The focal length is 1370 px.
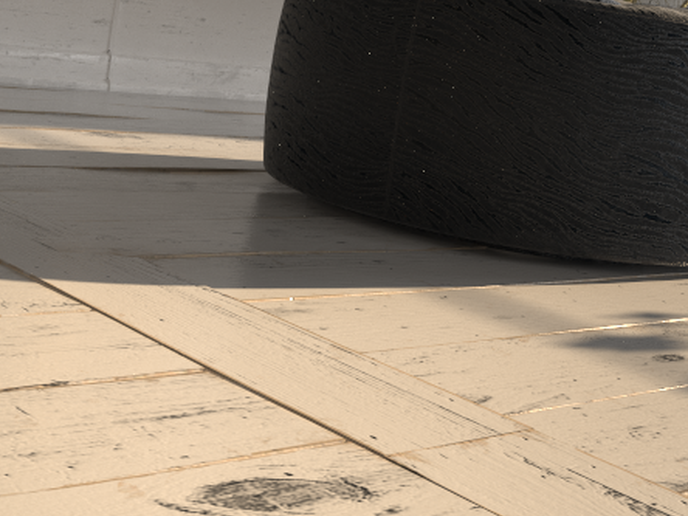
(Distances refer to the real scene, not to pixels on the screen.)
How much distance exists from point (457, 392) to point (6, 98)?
5.20 feet

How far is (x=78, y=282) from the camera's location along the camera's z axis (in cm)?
127

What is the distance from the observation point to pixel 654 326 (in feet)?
5.00

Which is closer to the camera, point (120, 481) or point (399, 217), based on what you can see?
point (120, 481)

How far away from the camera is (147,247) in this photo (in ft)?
4.81

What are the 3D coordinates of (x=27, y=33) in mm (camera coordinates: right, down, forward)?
(-659, -462, 2786)

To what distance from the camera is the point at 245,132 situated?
2.60 m

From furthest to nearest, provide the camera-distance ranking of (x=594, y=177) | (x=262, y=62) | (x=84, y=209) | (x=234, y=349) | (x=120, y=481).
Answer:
(x=262, y=62)
(x=594, y=177)
(x=84, y=209)
(x=234, y=349)
(x=120, y=481)

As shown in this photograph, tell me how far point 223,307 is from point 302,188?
2.07 feet

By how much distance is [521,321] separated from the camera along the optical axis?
1.44 meters

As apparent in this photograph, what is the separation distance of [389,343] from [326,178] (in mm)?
604

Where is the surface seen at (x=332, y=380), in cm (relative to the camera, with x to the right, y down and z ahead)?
(-1, 9, 111)

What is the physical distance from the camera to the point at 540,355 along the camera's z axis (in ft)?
4.30

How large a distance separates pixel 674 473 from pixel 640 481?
0.16 ft

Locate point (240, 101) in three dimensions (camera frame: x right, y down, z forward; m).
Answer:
(-0.24, -0.36, 3.17)

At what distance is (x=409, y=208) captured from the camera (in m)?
1.77

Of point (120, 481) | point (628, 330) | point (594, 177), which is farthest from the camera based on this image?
point (594, 177)

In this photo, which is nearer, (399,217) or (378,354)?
(378,354)

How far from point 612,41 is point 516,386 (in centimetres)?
65

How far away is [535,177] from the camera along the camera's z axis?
1.72 meters

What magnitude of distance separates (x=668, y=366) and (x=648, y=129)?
458mm

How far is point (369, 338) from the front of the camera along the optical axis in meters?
1.27

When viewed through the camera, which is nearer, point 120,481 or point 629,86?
point 120,481
